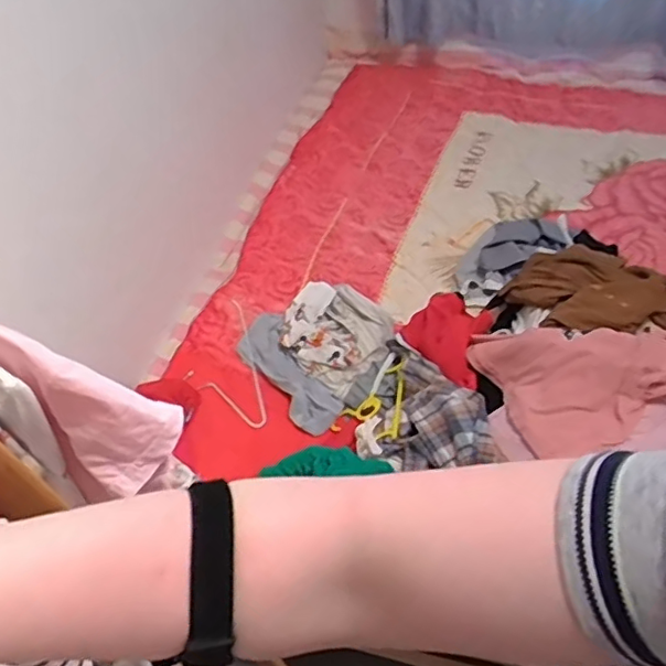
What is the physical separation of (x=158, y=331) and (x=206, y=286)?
0.193 m

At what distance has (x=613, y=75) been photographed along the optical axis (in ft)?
5.852

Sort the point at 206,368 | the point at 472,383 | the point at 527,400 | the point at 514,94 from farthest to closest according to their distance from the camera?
1. the point at 514,94
2. the point at 206,368
3. the point at 472,383
4. the point at 527,400

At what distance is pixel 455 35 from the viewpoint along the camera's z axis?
1.893 meters

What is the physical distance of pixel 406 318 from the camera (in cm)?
147.8

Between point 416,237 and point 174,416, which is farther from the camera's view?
point 416,237

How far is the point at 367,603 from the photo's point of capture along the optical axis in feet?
0.986

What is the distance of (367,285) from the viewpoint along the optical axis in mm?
1541

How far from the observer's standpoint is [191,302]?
1.515m

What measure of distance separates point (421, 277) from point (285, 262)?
341mm

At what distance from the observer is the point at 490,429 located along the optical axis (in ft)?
3.538

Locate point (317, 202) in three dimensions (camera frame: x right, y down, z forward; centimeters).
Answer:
(-4.3, -35.5, 175.0)

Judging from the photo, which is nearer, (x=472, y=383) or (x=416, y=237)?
(x=472, y=383)

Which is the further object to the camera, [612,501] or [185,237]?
[185,237]

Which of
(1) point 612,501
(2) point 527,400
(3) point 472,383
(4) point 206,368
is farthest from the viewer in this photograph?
(4) point 206,368

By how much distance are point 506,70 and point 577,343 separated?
1.220 metres

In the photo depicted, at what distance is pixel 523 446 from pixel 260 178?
1074 millimetres

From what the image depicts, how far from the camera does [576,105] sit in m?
1.812

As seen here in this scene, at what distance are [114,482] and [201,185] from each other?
4.078 feet

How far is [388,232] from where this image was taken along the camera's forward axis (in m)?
1.659

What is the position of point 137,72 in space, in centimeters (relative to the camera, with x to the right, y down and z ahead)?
(-46.6, -62.1, 153.4)

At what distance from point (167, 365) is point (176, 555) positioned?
115.9 cm

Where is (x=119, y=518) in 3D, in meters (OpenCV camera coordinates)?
(-0.098, 0.086, 0.297)
